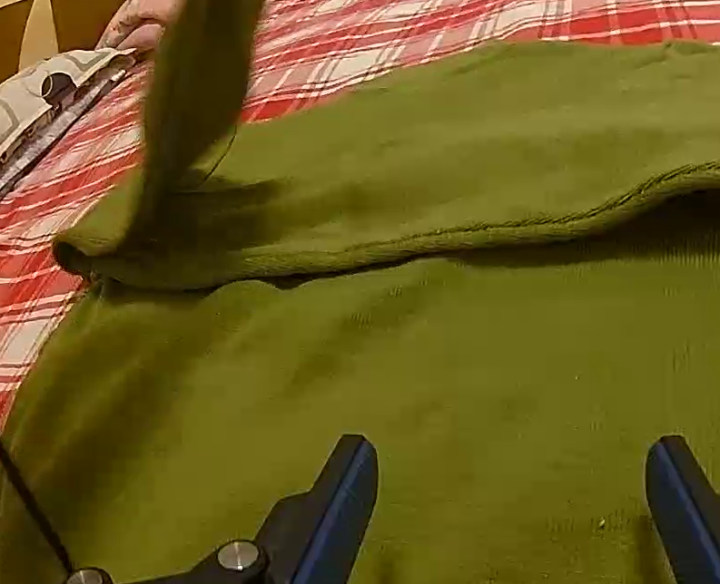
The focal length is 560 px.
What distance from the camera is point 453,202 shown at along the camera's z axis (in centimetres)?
23.7

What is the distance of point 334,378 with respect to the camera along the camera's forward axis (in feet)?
0.664

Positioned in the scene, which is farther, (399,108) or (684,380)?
(399,108)

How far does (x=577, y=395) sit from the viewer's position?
0.153 meters

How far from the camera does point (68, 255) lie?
36.6 cm

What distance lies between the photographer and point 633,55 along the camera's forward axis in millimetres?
288

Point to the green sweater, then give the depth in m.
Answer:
(503, 401), 0.164 m

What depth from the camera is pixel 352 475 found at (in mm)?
105

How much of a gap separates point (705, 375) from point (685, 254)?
0.178ft

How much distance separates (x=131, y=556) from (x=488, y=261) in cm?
18.2

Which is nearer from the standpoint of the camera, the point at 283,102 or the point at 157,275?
the point at 157,275

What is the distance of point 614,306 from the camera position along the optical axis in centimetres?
17.0

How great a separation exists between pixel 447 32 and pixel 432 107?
200 mm

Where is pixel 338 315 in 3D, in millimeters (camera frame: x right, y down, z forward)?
(-9, 9, 224)

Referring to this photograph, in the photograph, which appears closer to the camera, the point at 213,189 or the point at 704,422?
the point at 704,422

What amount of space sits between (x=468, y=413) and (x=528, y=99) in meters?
0.210

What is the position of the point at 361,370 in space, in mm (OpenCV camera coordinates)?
(0, 28, 199)

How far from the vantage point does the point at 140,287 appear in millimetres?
319
